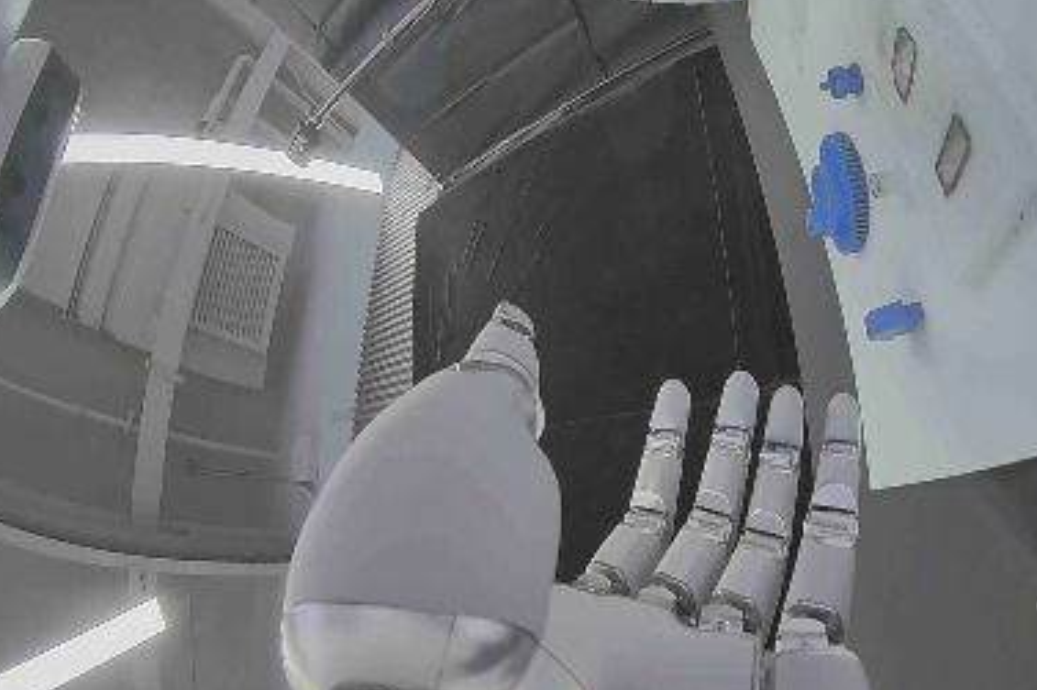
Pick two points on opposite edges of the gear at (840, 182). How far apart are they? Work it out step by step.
Real size ≈ 5.6 cm
Edges: (840, 133), (840, 251)
Size in the image = 251 - 133 = 118 px
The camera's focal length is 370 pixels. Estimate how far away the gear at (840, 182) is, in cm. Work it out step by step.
Distance = focal length * real size / size in the image = 370 * 5.6 / 118 = 17.6 cm
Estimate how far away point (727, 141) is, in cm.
81.3
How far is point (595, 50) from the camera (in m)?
1.18
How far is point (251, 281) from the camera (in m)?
1.92
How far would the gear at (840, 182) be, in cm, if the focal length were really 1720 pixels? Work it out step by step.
Distance = focal length * real size / size in the image = 1720 * 5.6 / 118 = 81.6 cm
